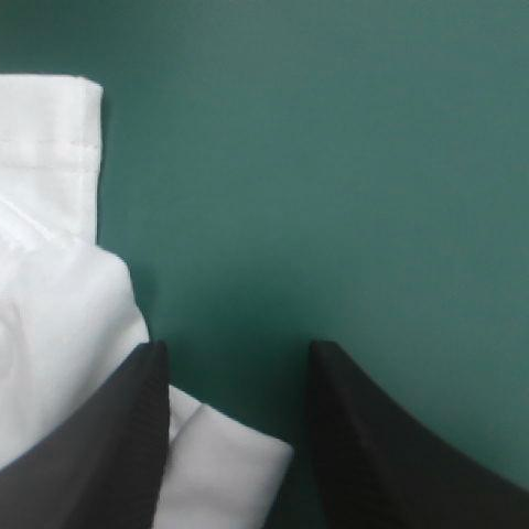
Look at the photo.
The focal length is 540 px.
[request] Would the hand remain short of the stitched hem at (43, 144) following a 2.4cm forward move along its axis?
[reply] yes
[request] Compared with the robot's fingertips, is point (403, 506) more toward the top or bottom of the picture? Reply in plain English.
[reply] Point (403, 506) is nearer the bottom of the picture than the robot's fingertips.
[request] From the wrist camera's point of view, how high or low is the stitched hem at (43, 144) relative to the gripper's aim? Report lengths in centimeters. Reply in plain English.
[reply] It's 4.5cm up.
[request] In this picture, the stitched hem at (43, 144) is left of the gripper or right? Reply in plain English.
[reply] Left, no doubt.
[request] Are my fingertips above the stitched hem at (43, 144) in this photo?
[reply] No.
